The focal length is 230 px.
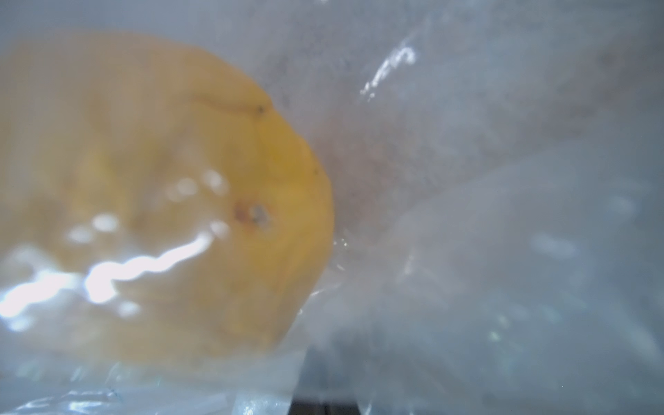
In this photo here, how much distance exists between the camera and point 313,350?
164mm
